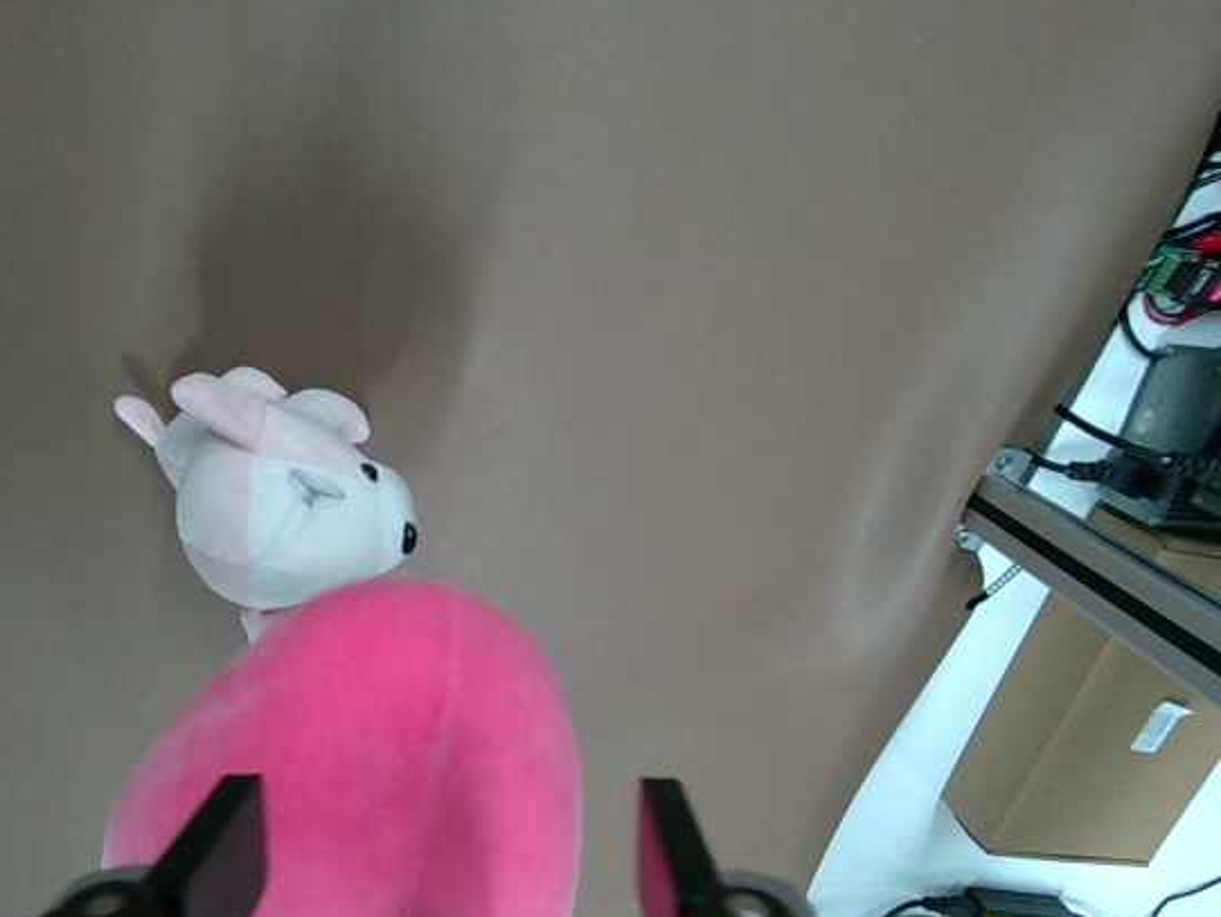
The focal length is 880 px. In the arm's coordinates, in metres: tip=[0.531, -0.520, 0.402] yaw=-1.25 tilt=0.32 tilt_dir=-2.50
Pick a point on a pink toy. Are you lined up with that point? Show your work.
Pink toy: at (402, 719)
Spot straight below the gripper: (451, 846)
Error right in the image ≈ -0.009 m
Error up in the image ≈ 0.015 m
Image right, in the arm's axes = (cos(yaw), sin(yaw)) = (cos(-1.25), sin(-1.25)) = (0.315, -0.949)
Image up, in the arm's axes = (-sin(yaw), cos(yaw)) = (0.949, 0.315)
Move = error right × image right + error up × image up = -0.009 × (0.315, -0.949) + 0.015 × (0.949, 0.315) = (0.011, 0.013) m
New position = tip + move = (0.531, -0.520) + (0.011, 0.013) = (0.542, -0.507) m
Length of the move = √(0.011² + 0.013²) = 0.017 m
Lined up (within 0.02 m)? 0.017 < 0.02, so yes
